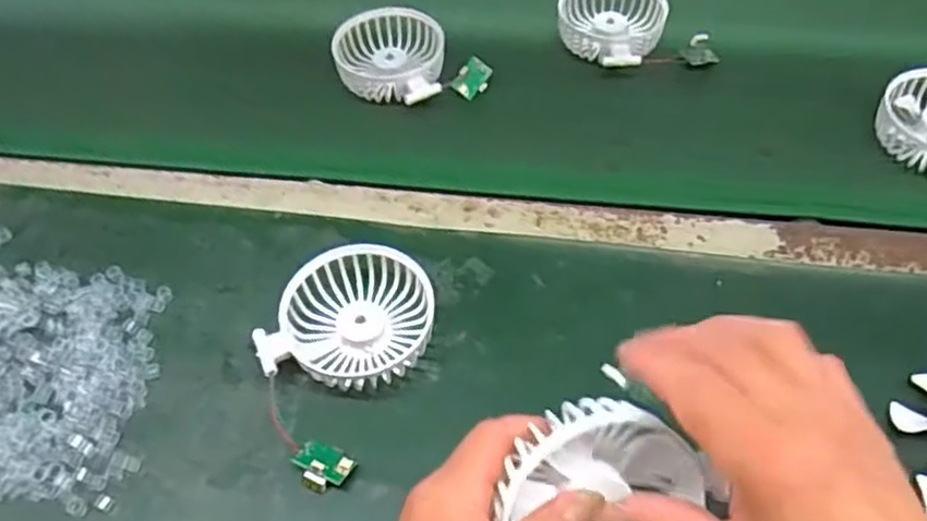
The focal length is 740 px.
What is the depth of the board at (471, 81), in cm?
59.5
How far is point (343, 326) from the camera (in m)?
0.434
